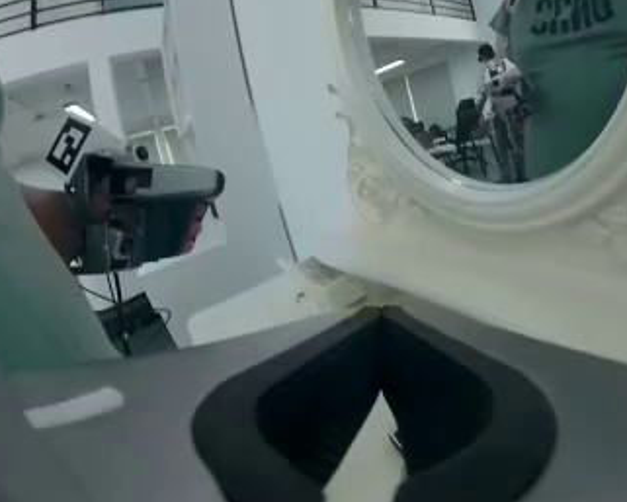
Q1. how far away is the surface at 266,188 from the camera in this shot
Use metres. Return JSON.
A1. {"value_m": 1.23}

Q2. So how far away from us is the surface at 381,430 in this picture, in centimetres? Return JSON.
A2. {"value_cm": 32}

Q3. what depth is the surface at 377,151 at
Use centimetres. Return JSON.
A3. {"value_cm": 48}

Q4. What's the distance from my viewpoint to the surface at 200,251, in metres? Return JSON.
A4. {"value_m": 1.19}

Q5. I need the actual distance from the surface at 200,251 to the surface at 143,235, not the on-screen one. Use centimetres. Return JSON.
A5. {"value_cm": 92}

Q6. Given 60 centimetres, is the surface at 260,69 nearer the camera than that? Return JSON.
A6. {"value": false}

